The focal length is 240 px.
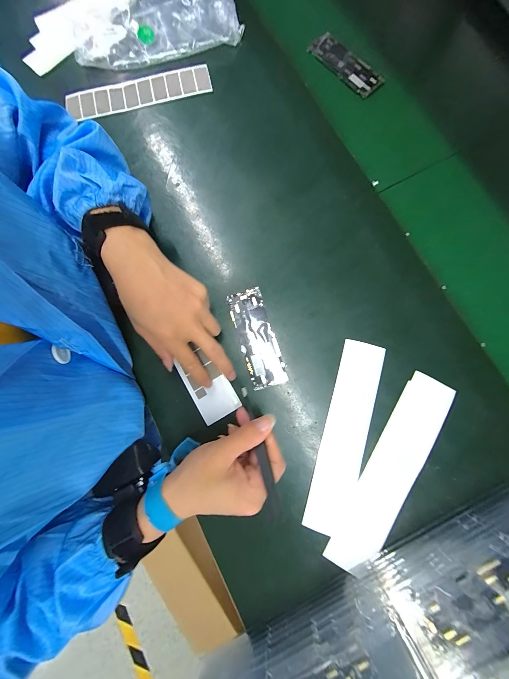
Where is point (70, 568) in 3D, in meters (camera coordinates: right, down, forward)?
(-0.155, 0.193, 0.198)

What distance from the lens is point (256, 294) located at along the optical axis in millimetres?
299

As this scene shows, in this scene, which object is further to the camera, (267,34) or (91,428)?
(267,34)

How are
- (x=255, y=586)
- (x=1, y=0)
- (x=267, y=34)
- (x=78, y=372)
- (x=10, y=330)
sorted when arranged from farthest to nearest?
(x=1, y=0), (x=267, y=34), (x=255, y=586), (x=78, y=372), (x=10, y=330)

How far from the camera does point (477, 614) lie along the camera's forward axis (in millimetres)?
218

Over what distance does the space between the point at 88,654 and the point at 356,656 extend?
1285mm

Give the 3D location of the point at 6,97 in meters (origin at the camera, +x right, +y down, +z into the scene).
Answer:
(-0.227, -0.221, 0.215)

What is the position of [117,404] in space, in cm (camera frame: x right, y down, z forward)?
(-13.8, 6.6, 23.8)

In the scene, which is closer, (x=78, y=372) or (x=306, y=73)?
(x=78, y=372)

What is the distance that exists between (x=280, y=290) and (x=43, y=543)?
1.134 ft

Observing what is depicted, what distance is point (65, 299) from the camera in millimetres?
208

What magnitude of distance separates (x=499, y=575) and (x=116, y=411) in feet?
1.306

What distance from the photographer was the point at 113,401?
0.768ft

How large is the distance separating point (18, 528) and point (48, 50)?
2.091 feet

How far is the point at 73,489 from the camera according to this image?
0.628 ft

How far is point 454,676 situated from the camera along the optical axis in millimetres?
210

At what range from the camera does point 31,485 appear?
16.7cm

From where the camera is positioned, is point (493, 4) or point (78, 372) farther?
point (493, 4)

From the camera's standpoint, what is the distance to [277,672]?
21.2 centimetres

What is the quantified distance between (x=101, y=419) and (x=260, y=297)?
0.213m

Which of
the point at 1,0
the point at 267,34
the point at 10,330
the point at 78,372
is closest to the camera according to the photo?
the point at 10,330

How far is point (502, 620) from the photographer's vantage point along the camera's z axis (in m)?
0.219

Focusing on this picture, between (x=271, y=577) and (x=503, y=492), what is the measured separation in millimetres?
262
